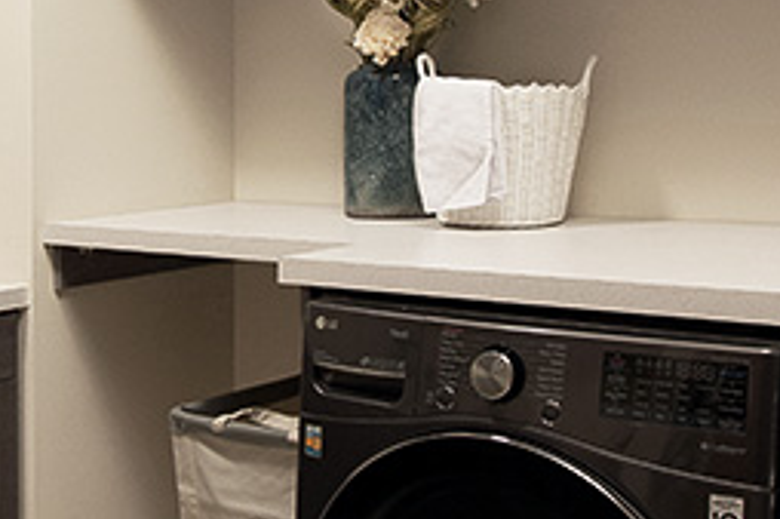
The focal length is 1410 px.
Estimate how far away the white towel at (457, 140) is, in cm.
225.0
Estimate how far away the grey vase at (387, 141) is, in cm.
254.5
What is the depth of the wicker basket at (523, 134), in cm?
227.0
